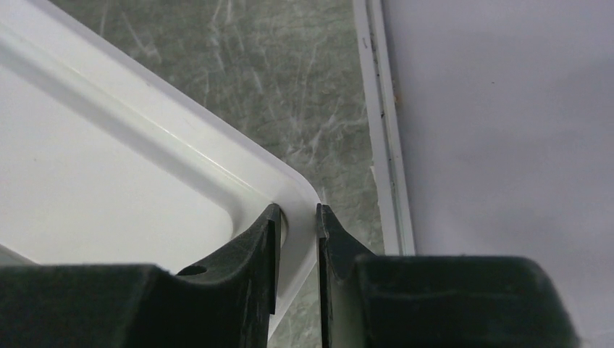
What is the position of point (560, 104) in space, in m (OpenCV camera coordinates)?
(0.156, -0.043, 0.196)

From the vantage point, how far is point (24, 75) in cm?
13.1

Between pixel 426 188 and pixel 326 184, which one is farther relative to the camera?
pixel 426 188

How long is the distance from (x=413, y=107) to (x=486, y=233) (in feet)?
0.510

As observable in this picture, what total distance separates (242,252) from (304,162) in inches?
8.86

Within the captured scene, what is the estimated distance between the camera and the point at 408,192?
1.172 feet

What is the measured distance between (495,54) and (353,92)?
133 millimetres

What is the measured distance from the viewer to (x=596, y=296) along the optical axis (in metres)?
0.187

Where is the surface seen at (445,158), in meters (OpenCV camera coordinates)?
(0.131, -0.014, 0.308)

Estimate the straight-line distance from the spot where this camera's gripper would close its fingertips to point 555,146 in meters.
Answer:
0.175

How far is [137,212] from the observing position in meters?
0.139

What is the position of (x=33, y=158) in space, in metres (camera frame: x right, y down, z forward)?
(-0.119, -0.006, 0.133)

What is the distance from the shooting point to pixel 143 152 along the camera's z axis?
0.450 feet

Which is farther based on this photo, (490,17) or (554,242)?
(490,17)

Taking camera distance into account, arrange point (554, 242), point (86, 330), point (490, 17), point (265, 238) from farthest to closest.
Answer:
point (490, 17) → point (554, 242) → point (265, 238) → point (86, 330)

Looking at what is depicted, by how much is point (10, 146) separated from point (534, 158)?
0.295m

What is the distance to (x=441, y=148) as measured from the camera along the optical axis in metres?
0.313

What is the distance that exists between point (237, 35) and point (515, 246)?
0.305m

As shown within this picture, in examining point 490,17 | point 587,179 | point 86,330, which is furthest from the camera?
point 490,17

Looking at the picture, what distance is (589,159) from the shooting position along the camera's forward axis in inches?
7.20

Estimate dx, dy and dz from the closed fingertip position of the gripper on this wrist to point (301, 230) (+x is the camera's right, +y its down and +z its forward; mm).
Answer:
(0, 9, 0)

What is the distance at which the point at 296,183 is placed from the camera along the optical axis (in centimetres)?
14.7

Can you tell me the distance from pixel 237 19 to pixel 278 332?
0.302m

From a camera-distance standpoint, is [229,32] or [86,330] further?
[229,32]

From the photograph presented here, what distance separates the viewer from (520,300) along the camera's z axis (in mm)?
32

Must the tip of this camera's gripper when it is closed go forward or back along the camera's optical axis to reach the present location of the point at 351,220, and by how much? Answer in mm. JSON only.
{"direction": "forward", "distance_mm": 168}

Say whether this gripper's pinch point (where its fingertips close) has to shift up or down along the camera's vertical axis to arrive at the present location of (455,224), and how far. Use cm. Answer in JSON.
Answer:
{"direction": "down", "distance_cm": 3.2}
